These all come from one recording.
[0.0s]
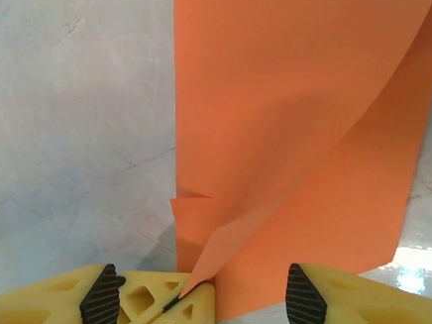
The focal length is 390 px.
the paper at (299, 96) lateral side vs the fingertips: right
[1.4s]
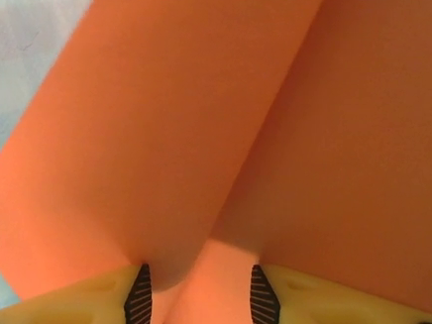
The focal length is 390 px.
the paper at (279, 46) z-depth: 66 millimetres
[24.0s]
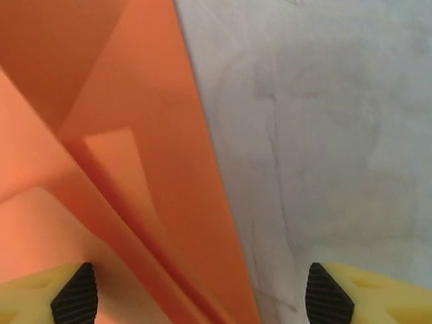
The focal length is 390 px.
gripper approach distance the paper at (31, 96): 41 millimetres
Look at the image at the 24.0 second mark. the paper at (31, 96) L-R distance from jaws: left 50 millimetres
